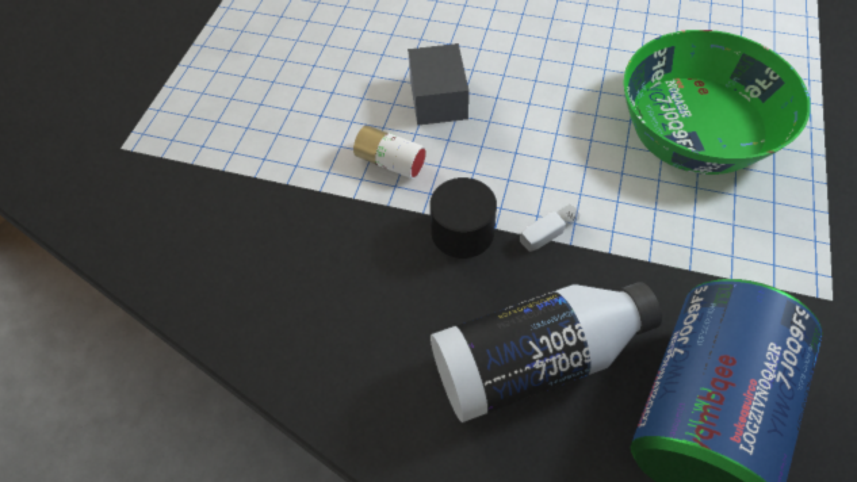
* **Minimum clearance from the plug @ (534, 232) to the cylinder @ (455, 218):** 1.8 centimetres
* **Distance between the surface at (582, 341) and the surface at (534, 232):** 10.5 centimetres
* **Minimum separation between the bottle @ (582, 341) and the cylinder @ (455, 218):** 5.8 centimetres
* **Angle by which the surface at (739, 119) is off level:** 0 degrees
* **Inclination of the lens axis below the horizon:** 58 degrees
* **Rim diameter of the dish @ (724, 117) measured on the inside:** 13.0 centimetres
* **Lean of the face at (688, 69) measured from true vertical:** 25 degrees
